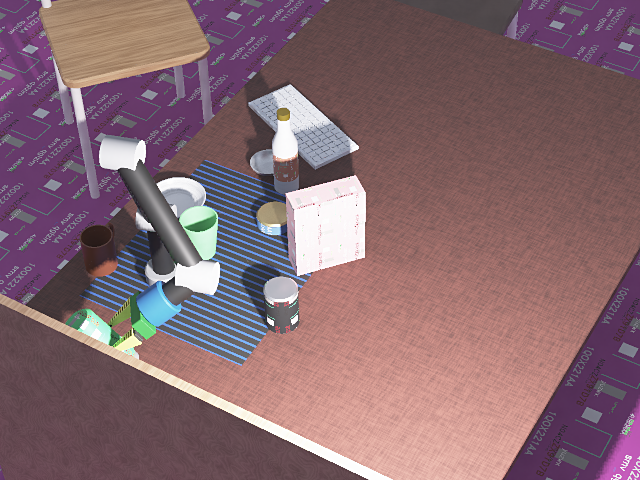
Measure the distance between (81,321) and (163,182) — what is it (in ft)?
2.13

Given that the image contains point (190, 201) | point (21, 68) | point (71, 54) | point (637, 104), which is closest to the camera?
point (190, 201)

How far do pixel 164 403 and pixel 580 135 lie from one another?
1367mm

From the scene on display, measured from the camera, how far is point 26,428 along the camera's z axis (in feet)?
9.55

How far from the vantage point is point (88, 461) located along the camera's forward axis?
9.349ft

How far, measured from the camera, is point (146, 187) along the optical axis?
2575 mm

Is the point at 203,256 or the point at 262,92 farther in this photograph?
the point at 262,92

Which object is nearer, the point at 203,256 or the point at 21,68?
the point at 203,256

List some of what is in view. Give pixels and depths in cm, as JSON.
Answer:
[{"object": "box", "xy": [326, 225], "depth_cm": 291.7}, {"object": "cup", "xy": [201, 229], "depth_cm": 305.2}]

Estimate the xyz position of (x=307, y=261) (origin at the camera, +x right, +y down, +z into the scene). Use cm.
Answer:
(-2.8, 4.8, 297.5)

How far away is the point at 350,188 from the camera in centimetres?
289.7

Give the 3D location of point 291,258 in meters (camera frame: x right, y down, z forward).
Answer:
(-0.064, 0.042, 3.005)

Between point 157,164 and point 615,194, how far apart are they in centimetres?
162.0

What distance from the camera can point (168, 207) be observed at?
2592 mm

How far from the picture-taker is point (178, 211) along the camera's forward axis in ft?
10.32

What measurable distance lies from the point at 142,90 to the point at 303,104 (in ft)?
4.06

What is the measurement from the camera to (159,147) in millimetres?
4285

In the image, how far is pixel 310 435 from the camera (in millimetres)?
2684
